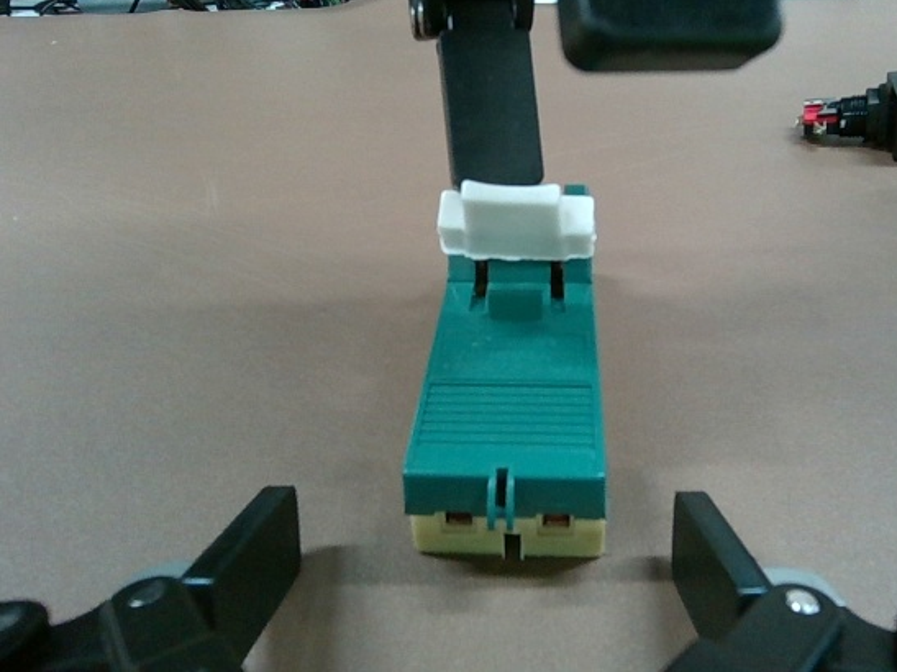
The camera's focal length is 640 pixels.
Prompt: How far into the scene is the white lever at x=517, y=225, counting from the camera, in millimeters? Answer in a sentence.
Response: The distance between the lens and the white lever at x=517, y=225 is 173 mm.

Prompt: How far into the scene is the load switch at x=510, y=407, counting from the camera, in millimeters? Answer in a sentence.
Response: The distance between the lens and the load switch at x=510, y=407 is 146 mm.

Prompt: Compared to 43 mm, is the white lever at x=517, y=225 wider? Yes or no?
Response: no

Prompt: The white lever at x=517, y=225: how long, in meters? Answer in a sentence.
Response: Lengthwise, the white lever at x=517, y=225 comes in at around 0.04 m.

